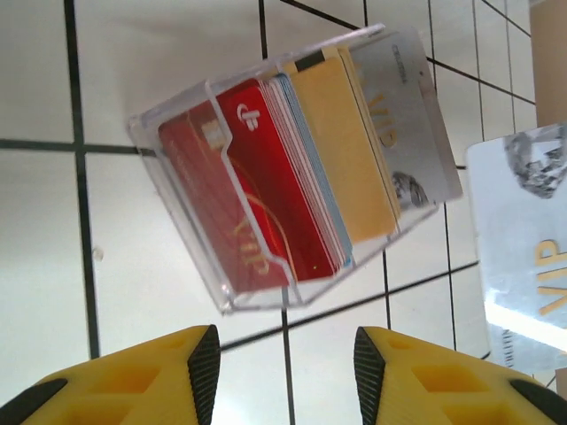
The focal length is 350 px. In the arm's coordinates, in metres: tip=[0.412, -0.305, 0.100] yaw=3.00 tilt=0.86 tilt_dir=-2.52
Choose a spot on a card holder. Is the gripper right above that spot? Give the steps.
Card holder: pixel (260, 256)
Spot straight below the gripper: (162, 302)
Error right in the image ≈ 0.030 m
Error up in the image ≈ 0.021 m
Image right, in the arm's axes = (cos(yaw), sin(yaw)) = (cos(3.00), sin(3.00)) = (-0.990, 0.141)
Image up, in the arm's axes = (-sin(yaw), cos(yaw)) = (-0.141, -0.990)
Move = error right × image right + error up × image up = 0.030 × (-0.990, 0.141) + 0.021 × (-0.141, -0.990) = (-0.033, -0.017) m
New position = tip + move = (0.412, -0.305) + (-0.033, -0.017) = (0.379, -0.322) m
Length of the move = √((-0.033)² + (-0.017)²) = 0.037 m
Lined up (within 0.02 m)? 0.037 ≥ 0.02, so no
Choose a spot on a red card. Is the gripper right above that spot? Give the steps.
Red card: pixel (257, 152)
Spot straight below the gripper: (162, 302)
Error right in the image ≈ 0.017 m
Error up in the image ≈ 0.063 m
Image right, in the arm's axes = (cos(yaw), sin(yaw)) = (cos(3.00), sin(3.00)) = (-0.990, 0.141)
Image up, in the arm's axes = (-sin(yaw), cos(yaw)) = (-0.141, -0.990)
Move = error right × image right + error up × image up = 0.017 × (-0.990, 0.141) + 0.063 × (-0.141, -0.990) = (-0.026, -0.060) m
New position = tip + move = (0.412, -0.305) + (-0.026, -0.060) = (0.386, -0.365) m
Length of the move = √((-0.026)² + (-0.060)²) = 0.065 m
Lined up (within 0.02 m)? 0.065 ≥ 0.02, so no
